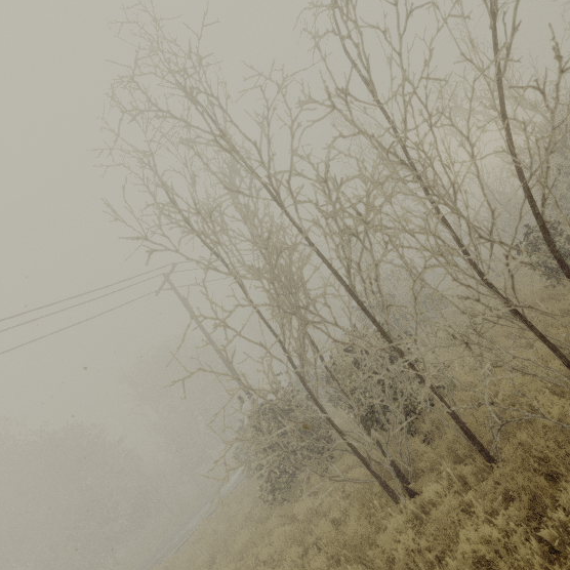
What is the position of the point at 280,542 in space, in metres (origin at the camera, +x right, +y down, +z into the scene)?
(-0.11, 6.55, 8.53)

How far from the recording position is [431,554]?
16.0 feet

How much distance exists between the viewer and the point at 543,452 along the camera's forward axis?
4.79 meters

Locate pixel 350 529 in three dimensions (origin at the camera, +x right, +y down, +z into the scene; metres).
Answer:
(1.22, 4.55, 6.21)

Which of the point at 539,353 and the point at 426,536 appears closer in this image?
the point at 426,536

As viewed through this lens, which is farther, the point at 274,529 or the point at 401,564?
the point at 274,529

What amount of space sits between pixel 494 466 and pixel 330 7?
7.94m

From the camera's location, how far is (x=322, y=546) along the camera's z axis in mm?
7220

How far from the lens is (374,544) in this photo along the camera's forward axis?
611cm

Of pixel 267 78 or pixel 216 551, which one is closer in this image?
pixel 267 78

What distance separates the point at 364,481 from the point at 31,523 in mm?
30402

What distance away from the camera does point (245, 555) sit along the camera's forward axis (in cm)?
959

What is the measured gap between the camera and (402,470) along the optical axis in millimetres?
7206

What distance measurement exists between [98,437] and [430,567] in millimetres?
33407

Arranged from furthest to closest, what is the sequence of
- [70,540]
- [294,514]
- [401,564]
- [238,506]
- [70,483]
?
[70,483], [70,540], [238,506], [294,514], [401,564]

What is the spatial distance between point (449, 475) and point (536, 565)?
3312mm

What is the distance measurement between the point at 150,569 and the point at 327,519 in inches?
620

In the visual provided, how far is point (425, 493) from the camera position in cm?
587

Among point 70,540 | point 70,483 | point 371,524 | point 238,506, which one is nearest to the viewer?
point 371,524

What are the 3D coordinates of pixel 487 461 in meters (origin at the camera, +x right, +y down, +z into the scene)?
(3.43, 2.98, 5.57)

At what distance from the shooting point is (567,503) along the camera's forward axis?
3.99 metres
